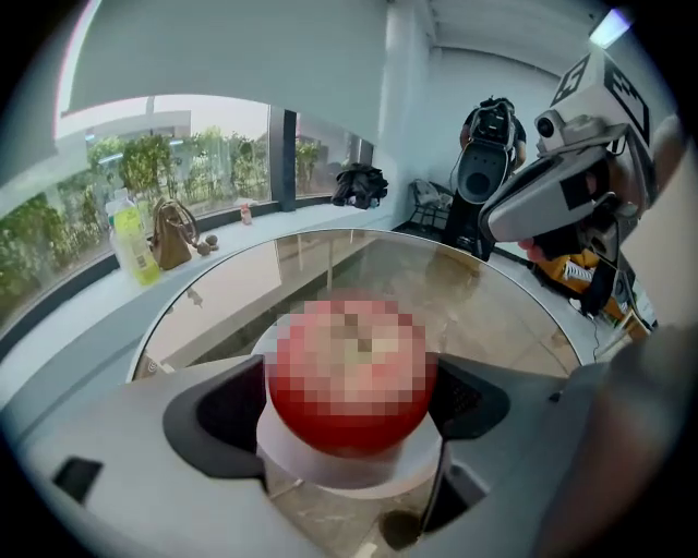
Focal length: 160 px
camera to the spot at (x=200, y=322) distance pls 16.5 centimetres.
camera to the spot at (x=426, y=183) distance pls 188.2 centimetres.
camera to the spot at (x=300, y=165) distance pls 95.2 centimetres.
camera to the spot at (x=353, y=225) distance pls 102.5 centimetres.
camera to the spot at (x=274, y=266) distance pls 29.6 centimetres.
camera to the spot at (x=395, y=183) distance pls 143.1 centimetres.
